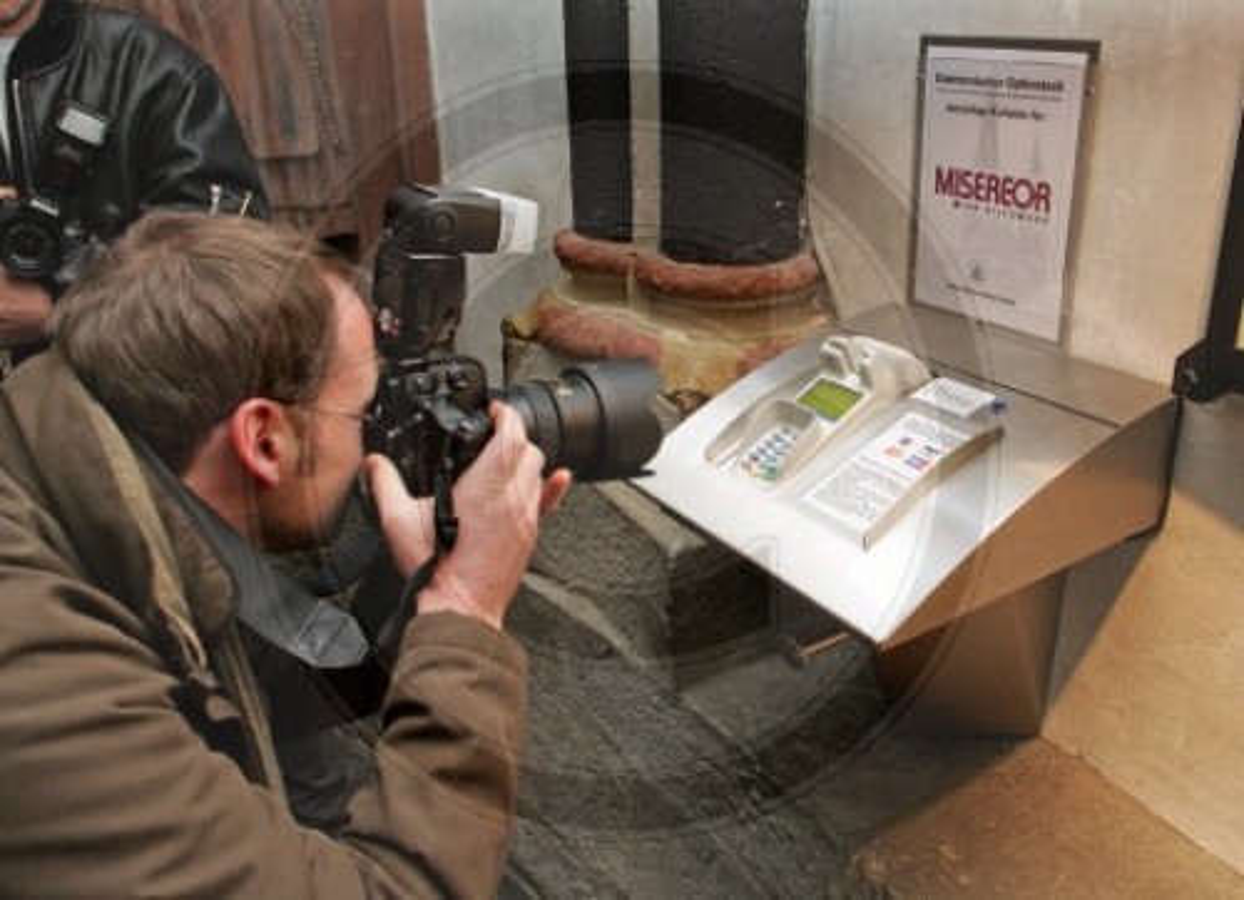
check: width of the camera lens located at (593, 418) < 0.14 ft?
no
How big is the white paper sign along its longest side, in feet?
From one end to the other, the white paper sign is roughly 1.0 ft.
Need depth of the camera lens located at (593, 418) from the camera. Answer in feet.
Relative to the camera, the camera lens located at (593, 418) sits at a depth of 5.4 ft.
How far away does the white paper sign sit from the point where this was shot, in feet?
The z-distance from the camera to the white paper sign is 6.3 ft.
